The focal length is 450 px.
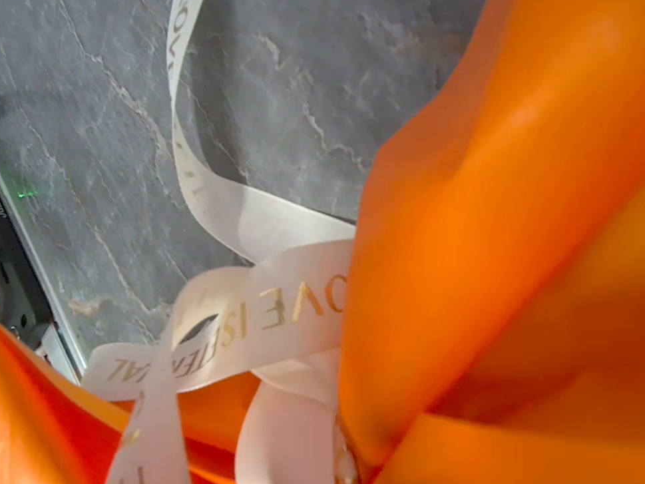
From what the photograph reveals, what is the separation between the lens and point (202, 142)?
0.194 m

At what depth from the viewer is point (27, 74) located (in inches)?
10.97

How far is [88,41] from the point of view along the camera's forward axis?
238mm

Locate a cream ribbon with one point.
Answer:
(292,311)

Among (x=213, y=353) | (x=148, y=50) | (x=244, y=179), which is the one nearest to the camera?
(x=213, y=353)

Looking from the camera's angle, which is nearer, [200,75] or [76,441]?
[76,441]

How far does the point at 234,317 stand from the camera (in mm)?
124

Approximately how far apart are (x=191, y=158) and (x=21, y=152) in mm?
164

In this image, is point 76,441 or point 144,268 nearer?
point 76,441

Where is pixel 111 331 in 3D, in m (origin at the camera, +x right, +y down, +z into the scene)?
(-0.117, 0.048, 0.251)

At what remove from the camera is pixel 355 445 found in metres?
0.091

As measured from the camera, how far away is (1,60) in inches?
11.64

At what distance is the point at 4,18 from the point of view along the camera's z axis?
0.946 ft

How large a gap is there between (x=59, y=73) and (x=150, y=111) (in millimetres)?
83

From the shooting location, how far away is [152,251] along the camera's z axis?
222 millimetres

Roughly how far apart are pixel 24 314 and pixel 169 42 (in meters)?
0.204

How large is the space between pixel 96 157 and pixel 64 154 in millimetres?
33

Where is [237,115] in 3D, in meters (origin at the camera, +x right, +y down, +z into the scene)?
(-0.032, -0.045, 0.181)
